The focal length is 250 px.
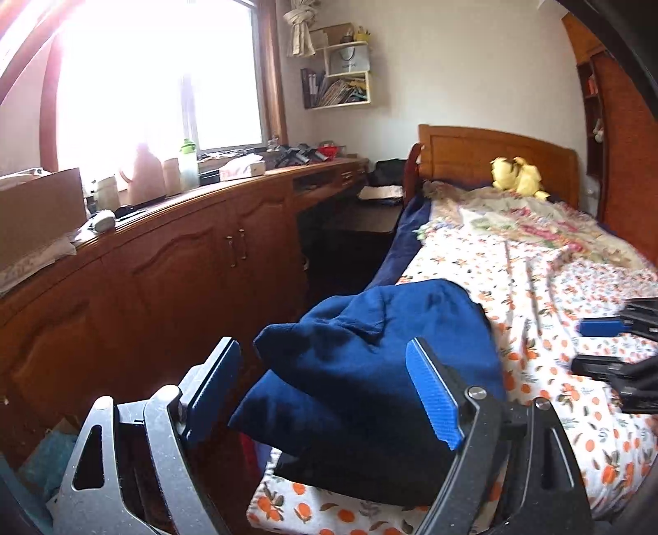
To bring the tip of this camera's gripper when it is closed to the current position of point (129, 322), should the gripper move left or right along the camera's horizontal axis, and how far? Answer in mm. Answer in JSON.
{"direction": "left", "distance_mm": 440}

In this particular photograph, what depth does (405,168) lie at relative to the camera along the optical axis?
1.16 m

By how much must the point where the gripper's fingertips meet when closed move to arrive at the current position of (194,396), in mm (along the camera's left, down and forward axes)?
(43, 6, -60)

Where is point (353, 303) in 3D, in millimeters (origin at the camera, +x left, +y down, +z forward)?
(-40, 35, 333)

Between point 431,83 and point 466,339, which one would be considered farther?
point 431,83

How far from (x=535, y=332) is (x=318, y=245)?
1115mm

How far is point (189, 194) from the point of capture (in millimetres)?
676

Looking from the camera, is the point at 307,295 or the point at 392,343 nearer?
the point at 392,343

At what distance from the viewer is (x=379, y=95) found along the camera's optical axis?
162.2 cm

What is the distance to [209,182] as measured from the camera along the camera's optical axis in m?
0.90

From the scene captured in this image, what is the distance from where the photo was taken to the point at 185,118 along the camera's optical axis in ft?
3.12

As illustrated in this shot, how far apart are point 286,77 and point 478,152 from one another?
1509 mm

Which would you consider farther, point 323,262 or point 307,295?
point 323,262

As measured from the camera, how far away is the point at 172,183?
768 mm

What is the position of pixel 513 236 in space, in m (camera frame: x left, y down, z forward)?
(-0.722, -0.153, 0.758)

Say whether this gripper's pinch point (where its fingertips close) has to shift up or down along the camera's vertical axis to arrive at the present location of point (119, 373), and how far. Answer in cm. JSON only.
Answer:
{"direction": "down", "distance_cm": 18.7}

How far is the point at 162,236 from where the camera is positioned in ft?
1.66

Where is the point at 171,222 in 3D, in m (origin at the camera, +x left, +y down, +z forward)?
(0.363, -0.129, 0.520)

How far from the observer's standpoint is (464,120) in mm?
1467

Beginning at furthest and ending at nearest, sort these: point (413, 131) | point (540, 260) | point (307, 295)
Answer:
point (413, 131), point (307, 295), point (540, 260)

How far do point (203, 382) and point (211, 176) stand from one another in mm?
1002

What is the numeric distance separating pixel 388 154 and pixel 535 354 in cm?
193.3

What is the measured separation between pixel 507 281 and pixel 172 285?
0.81 meters

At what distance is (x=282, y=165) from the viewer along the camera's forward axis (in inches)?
52.93

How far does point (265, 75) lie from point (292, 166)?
2.620 ft

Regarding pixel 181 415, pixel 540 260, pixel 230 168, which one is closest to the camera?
pixel 181 415

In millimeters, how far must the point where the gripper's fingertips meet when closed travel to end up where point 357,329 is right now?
142
